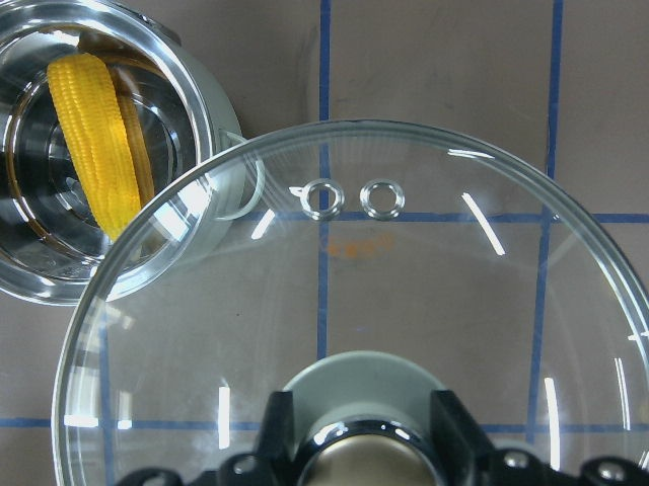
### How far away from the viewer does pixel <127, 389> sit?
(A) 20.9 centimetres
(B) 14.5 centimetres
A

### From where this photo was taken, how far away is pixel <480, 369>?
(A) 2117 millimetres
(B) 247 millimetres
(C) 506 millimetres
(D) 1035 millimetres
C

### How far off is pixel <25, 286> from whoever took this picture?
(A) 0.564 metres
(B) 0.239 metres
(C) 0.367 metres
C

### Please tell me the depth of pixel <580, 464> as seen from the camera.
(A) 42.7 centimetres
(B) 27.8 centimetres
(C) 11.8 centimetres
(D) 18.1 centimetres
A

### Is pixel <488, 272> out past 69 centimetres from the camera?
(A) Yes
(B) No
B

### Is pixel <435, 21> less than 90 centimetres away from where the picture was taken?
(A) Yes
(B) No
A

